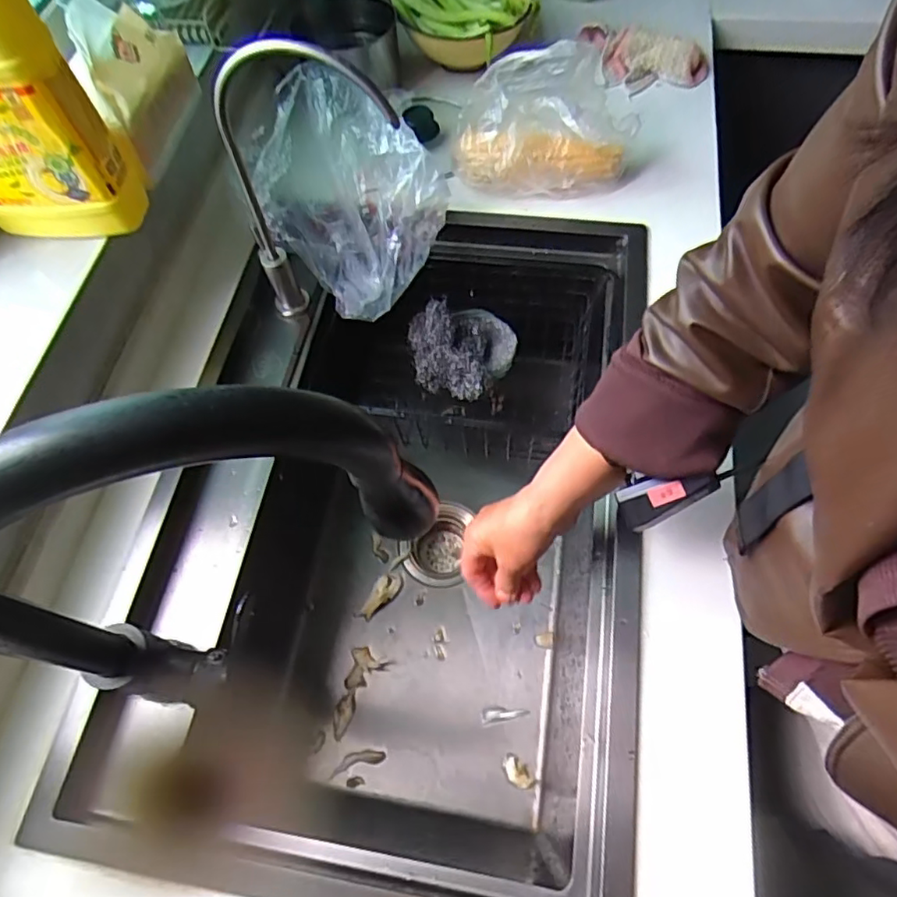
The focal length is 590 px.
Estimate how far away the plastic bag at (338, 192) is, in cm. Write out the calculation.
Opposite edges: (262, 134), (425, 264)
True size ≈ 23.8 cm
Size in the image = √((425 − 262)² + (264 − 134)²) = 208 px
Distance = focal length × true size ÷ size in the image = 590 × 23.8 ÷ 208 = 67.5 cm
